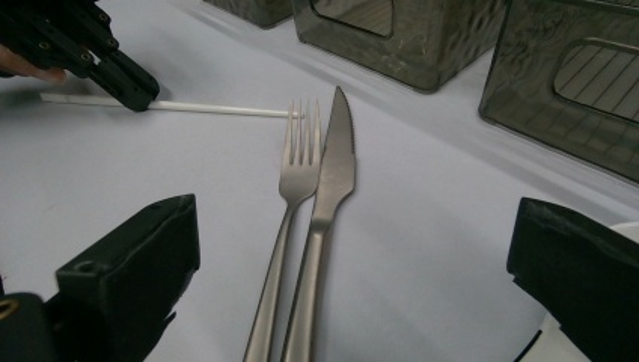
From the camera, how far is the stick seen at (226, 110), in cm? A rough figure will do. 25 cm from the camera.
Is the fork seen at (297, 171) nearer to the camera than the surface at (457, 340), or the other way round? Looks like the surface at (457, 340).
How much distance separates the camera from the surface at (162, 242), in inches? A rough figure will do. Roughly 3 in from the viewpoint.
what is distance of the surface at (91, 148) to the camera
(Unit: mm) I'd estimate 242 mm.
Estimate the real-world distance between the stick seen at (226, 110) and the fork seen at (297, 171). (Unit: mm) roughly 89 mm
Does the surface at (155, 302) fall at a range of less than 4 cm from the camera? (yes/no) no
